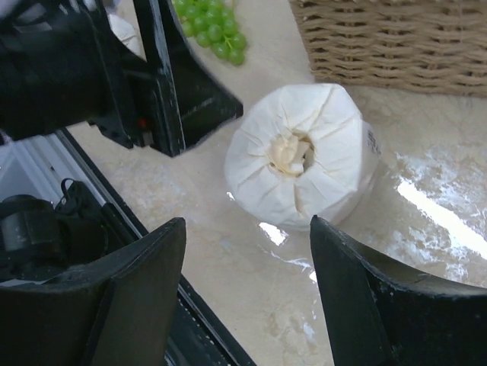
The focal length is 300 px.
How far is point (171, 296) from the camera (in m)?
0.124
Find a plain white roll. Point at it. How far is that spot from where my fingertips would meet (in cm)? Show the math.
Where the fingertips would meet: at (246, 223), depth ≈ 14.9 cm
Plain white roll: at (301, 160), depth ≈ 22.5 cm
Forward = object depth - fingertip depth = 22.5 - 14.9 = 7.6 cm
Right of the fingertips ≈ 4.1 cm
Down from the fingertips ≈ -3.8 cm
Total distance = √(forward² + right² + down²) = √(7.6² + 4.1² + (-3.8)²) = 9.4 cm
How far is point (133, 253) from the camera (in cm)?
9.6
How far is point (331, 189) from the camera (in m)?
0.213
